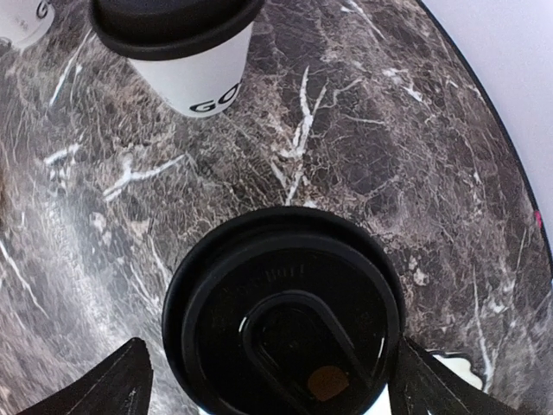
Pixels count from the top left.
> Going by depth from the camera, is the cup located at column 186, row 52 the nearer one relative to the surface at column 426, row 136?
Yes
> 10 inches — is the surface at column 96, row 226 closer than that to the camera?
Yes
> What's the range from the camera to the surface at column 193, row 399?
3.5 inches
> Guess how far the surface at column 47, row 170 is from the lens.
7.9 inches
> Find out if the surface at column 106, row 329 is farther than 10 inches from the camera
No
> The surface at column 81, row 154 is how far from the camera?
8.1 inches
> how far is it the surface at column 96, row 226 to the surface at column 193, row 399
6.4 inches
